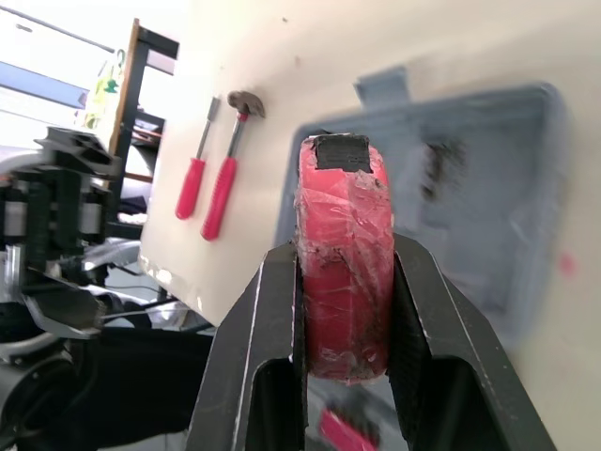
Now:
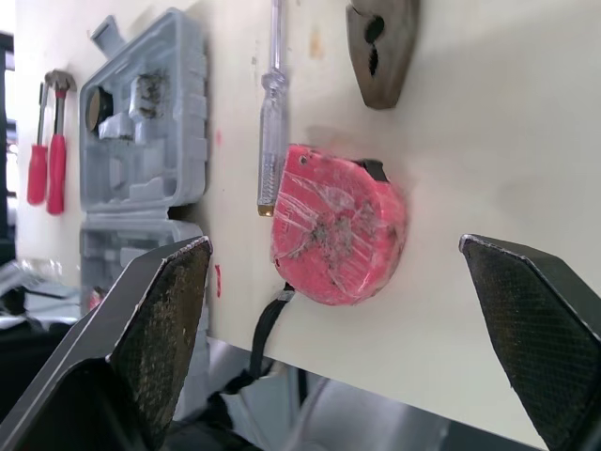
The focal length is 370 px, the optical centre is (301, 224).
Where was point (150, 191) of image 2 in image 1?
hidden
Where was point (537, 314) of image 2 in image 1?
on the gripper
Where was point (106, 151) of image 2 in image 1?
hidden
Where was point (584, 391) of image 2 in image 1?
on the gripper
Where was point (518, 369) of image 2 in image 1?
on the gripper
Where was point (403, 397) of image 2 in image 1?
out of view
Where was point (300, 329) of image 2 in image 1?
out of view
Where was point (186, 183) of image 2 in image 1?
[522, 323]
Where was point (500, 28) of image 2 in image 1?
out of view
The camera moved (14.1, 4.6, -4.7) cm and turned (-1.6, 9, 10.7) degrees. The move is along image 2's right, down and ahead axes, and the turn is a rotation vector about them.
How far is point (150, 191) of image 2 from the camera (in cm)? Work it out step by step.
Same point in image 1: hidden, so can't triangulate
Estimated depth ≈ 24.4 cm
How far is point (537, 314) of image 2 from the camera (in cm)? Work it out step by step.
Same point in image 1: it moves with the camera, so can't triangulate
Estimated depth ≈ 6.8 cm
